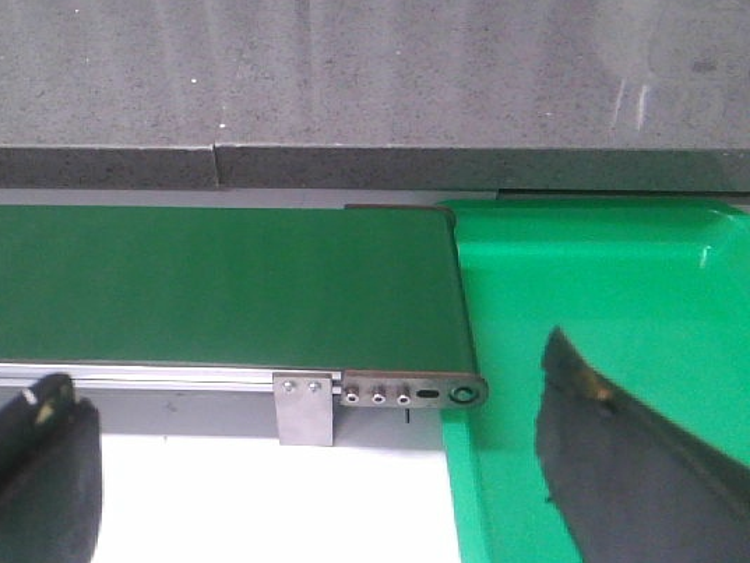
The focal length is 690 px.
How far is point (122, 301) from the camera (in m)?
0.435
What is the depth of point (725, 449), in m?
0.414
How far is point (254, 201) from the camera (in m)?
0.559
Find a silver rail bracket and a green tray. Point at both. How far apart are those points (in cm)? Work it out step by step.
Silver rail bracket: pixel (305, 397), depth ~ 39.6 cm
Green tray: pixel (643, 280), depth ~ 53.1 cm
Difference across the image ~ 26.7 cm
Depth difference = 53.1 - 39.6 = 13.5 cm
Straight-line distance = sqrt(difference across the image**2 + depth difference**2) = sqrt(26.7**2 + 13.5**2) = 29.9 cm
